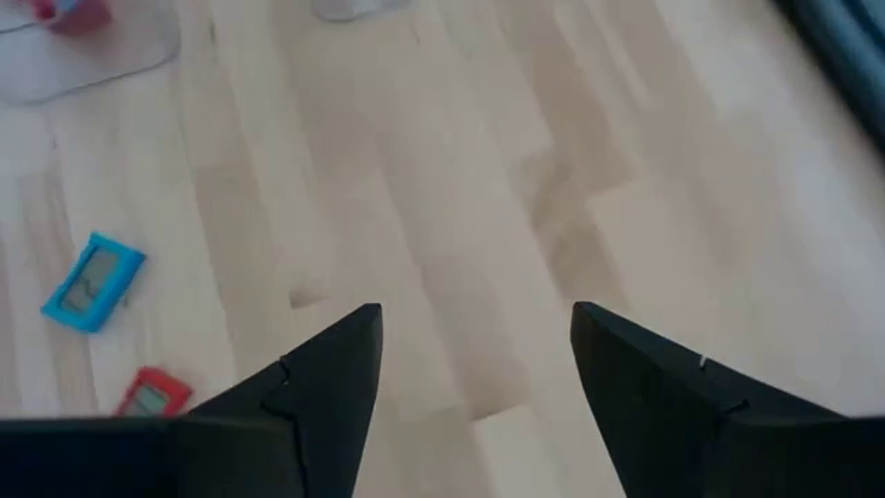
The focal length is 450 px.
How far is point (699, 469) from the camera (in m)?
0.063
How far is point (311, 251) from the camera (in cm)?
33.4
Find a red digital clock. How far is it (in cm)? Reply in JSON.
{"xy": [158, 393], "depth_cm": 29.5}
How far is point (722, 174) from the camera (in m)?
0.357
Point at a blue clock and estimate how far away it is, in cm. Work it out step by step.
Pixel: (80, 303)
Edge pixels: (72, 269), (118, 300)
Apparent span = √((118 - 72)² + (300 - 269)²) = 55 px
Physical span ≈ 3.8 cm
Distance = focal length × physical span / apparent span = 450 × 3.8 / 55 = 31.1 cm
